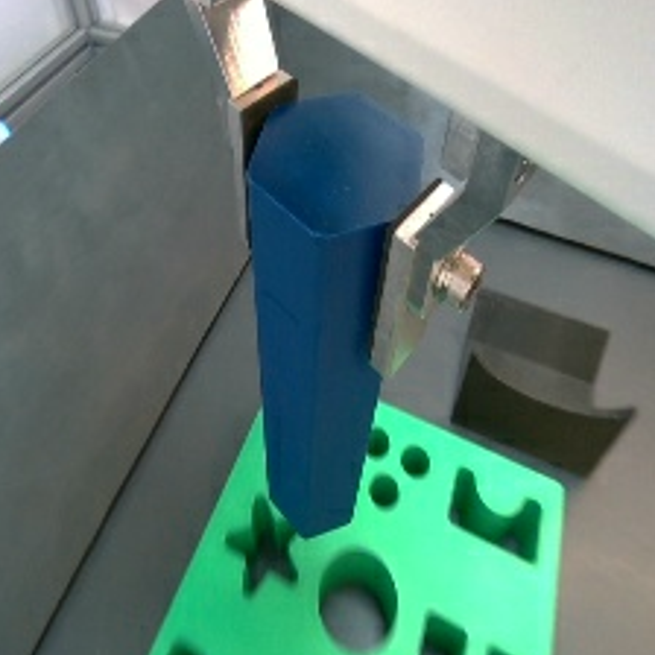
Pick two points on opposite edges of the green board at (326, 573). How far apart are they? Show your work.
True span: about 25.0 cm
Edges: (188, 573), (557, 573)
Span in pixels = 557 - 188 = 369 px
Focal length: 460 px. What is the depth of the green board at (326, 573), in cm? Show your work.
Distance = focal length * true span / span in pixels = 460 * 25.0 / 369 = 31.2 cm
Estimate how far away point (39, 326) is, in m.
0.341
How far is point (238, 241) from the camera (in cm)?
52.2
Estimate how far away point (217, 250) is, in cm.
49.7
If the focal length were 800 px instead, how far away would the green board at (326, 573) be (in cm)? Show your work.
Distance = focal length * true span / span in pixels = 800 * 25.0 / 369 = 54.2 cm
